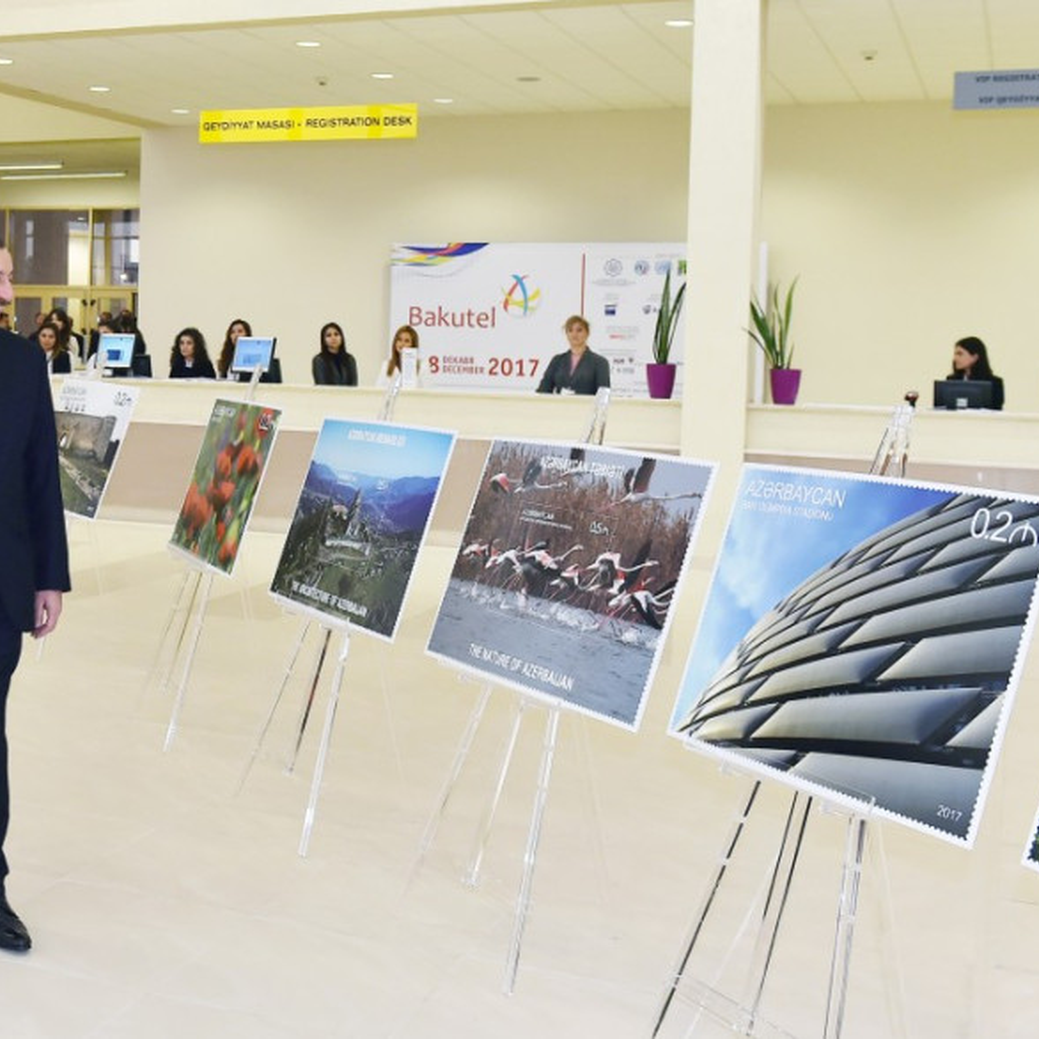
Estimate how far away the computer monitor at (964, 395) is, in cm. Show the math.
Edge pixels: (932, 396), (995, 395)
Physical span ≈ 40.6 cm
Span in the image = √((995 - 932)² + (396 - 395)²) = 63 px
Focal length ≈ 1620 px
Distance from the camera = focal length × physical span / span in the image = 1620 × 40.6 / 63 = 1044.0 cm
